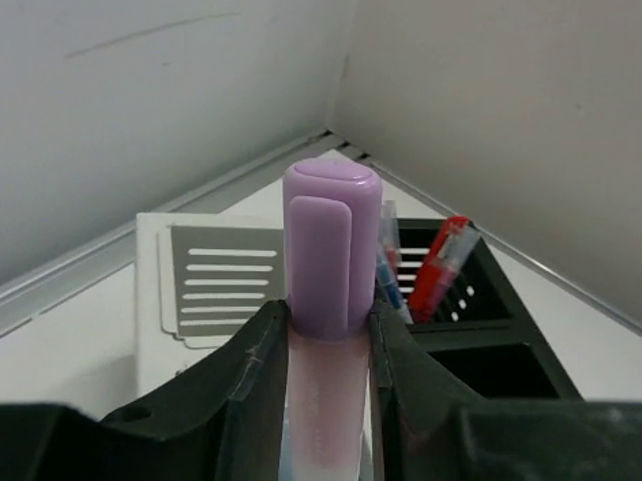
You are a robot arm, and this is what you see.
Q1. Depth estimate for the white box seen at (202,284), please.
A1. Depth: 32.1 cm.

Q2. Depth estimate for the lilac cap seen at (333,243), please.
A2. Depth: 13.2 cm.

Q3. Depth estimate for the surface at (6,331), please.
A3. Depth: 37.7 cm.

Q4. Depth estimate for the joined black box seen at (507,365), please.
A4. Depth: 29.2 cm.

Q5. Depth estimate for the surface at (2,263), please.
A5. Depth: 41.3 cm.

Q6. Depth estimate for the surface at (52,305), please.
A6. Depth: 39.9 cm.

